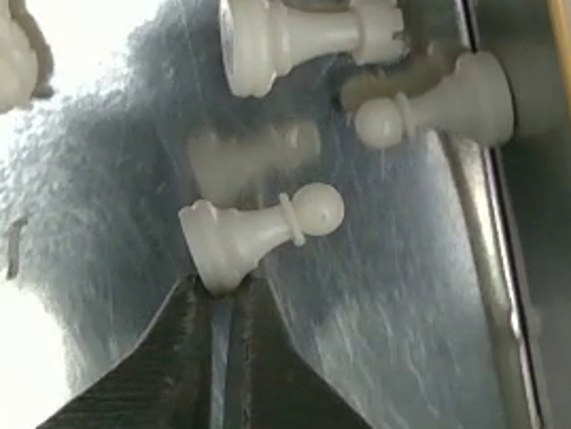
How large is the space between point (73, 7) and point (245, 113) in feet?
0.11

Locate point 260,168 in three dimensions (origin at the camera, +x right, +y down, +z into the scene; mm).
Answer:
(-5, -8, 164)

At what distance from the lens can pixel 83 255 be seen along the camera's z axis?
16.6cm

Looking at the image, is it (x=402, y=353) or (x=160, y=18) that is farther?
(x=402, y=353)

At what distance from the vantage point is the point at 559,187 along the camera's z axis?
0.437ft

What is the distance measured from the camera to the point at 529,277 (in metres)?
0.17

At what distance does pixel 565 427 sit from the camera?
179 millimetres

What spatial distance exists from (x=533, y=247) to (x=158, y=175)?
67mm

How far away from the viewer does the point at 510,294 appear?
0.573 feet

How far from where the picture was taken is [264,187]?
6.51 inches

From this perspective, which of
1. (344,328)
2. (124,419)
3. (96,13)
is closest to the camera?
(124,419)

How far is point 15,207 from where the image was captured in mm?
163

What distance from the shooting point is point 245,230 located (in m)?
0.15

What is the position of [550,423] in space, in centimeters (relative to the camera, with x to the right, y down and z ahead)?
(5.2, 4.1, 18.2)

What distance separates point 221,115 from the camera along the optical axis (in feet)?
0.53

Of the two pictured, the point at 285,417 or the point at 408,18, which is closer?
the point at 285,417

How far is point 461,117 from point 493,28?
1.5cm

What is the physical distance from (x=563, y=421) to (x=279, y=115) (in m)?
0.08

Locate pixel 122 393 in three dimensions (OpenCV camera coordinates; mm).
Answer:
(-17, 18, 95)

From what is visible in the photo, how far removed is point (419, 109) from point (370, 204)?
2.4cm

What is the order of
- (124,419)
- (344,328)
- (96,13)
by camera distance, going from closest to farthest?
(124,419) → (96,13) → (344,328)

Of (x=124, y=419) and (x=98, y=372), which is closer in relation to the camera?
(x=124, y=419)

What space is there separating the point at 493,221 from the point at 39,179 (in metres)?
0.08
